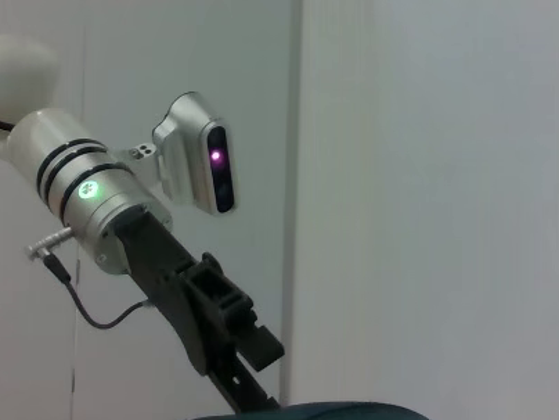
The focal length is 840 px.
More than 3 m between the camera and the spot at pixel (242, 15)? No.
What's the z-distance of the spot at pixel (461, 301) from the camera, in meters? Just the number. 0.897
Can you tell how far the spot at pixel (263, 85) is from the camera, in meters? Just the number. 1.488
